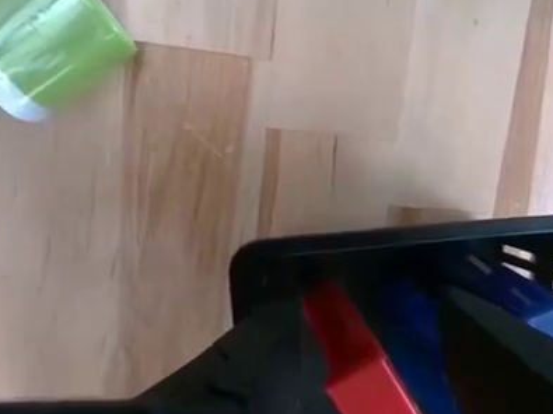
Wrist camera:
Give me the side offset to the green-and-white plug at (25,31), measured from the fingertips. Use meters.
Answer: The arm's lateral step to align the jaws with the green-and-white plug at (25,31) is 0.082m to the left.
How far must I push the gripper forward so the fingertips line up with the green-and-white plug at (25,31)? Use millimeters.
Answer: Projected onto the approach axis, the distance from the fingertips to the green-and-white plug at (25,31) comes to 17mm.
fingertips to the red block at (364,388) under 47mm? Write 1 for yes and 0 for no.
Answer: 1
